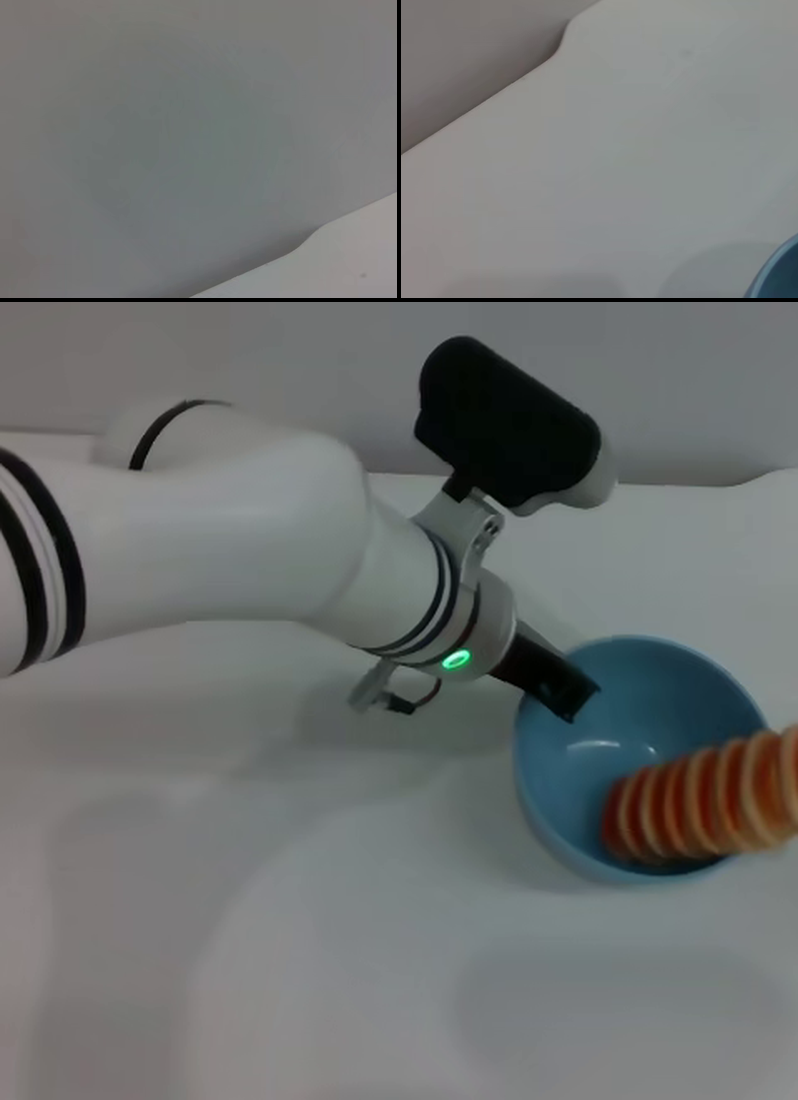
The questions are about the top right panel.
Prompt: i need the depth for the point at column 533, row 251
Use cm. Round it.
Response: About 28 cm.

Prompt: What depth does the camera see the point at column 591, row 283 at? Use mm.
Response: About 269 mm.

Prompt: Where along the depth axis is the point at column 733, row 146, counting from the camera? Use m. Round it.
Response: About 0.33 m.

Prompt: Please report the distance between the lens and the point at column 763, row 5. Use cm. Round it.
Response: About 44 cm.

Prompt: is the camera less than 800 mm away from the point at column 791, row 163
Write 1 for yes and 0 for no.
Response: 1

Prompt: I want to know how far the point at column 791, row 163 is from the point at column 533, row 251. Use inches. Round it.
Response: About 7 in.

